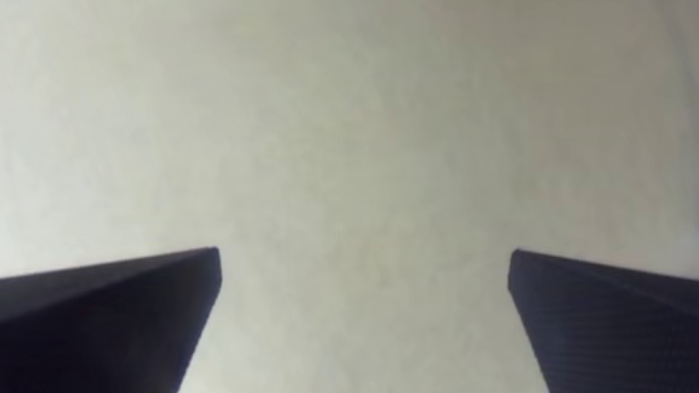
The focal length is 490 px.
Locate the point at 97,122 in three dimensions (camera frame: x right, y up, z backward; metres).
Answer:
(-0.136, 0.036, -0.235)

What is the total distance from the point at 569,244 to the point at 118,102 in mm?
337

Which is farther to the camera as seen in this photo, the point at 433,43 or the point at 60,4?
the point at 433,43

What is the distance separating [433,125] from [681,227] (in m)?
0.341

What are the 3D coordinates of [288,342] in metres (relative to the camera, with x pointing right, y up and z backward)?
(-0.034, -0.082, -0.265)

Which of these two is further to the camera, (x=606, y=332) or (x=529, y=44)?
(x=529, y=44)

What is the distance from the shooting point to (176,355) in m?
0.091

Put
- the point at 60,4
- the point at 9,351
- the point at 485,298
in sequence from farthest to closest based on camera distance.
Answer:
the point at 485,298, the point at 60,4, the point at 9,351

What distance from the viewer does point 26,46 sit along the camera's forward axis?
22.0cm

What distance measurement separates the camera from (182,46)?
10.21 inches

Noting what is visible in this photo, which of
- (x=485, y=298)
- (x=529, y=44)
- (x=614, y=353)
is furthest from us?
(x=529, y=44)

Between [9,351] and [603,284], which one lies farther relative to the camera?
[603,284]

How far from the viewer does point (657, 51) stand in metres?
0.477

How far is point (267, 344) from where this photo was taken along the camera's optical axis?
0.260 metres

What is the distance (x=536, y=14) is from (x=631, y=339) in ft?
1.275

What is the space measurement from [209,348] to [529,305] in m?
0.192

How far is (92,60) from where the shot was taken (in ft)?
0.777

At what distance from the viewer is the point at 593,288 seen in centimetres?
7.7

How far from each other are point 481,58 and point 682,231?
1.051ft

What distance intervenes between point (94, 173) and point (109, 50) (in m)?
0.070

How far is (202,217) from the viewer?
25.4 centimetres

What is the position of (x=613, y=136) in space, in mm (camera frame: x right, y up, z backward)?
(246, 50, -408)

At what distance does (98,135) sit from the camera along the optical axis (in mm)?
235
